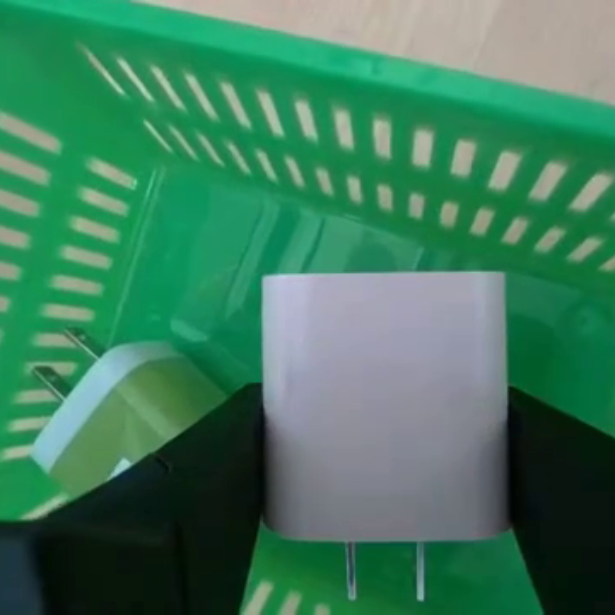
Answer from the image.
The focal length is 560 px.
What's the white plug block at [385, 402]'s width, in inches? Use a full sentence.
Side to side, the width of the white plug block at [385, 402] is about 1.6 inches.
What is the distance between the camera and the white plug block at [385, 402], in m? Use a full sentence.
The white plug block at [385, 402] has a depth from the camera of 0.087 metres.
